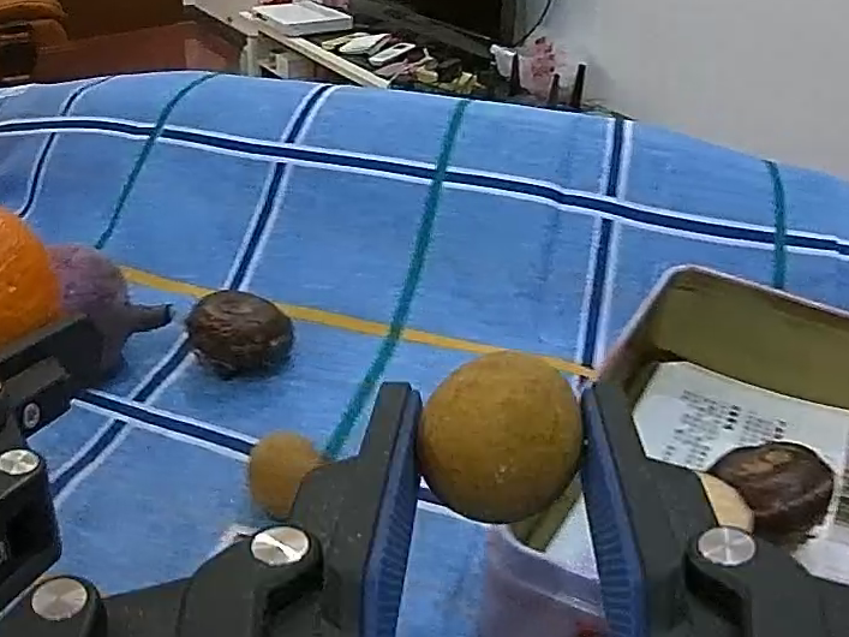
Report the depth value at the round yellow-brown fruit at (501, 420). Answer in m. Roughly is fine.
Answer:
0.11 m, roughly.
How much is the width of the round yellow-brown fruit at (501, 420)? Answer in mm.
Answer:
25 mm wide.
